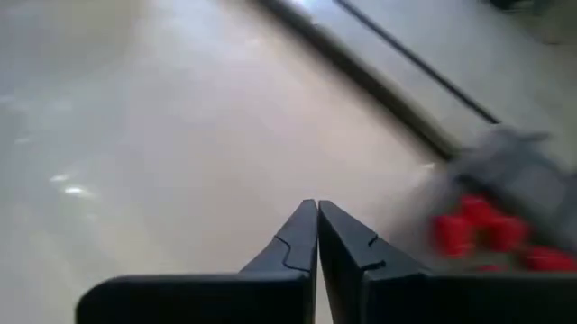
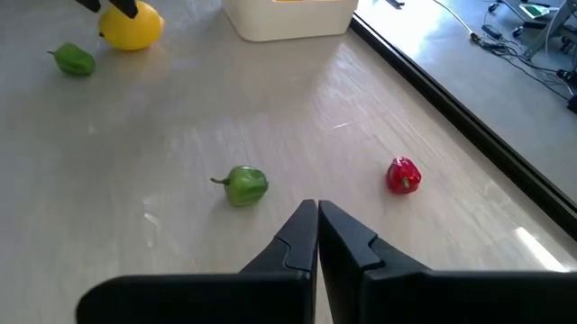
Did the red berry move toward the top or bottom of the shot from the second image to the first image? bottom
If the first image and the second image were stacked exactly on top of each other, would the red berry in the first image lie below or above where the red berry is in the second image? below
